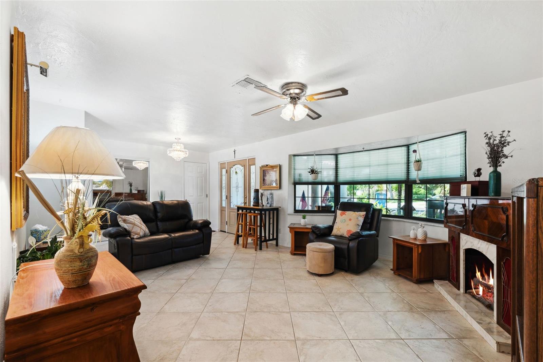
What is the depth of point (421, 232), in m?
3.28
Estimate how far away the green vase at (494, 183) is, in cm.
235.7
